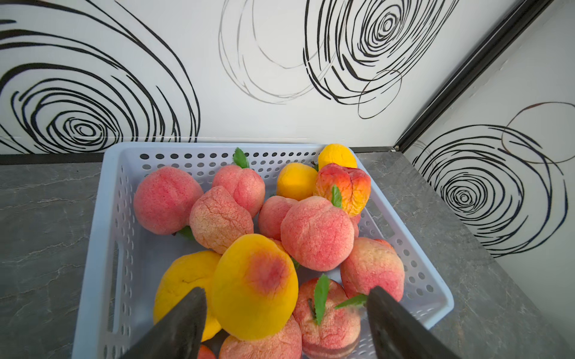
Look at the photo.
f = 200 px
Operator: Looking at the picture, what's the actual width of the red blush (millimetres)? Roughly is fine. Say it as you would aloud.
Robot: Twenty-nine millimetres.
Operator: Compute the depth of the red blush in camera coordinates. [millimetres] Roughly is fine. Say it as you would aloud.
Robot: One hundred forty-six millimetres.
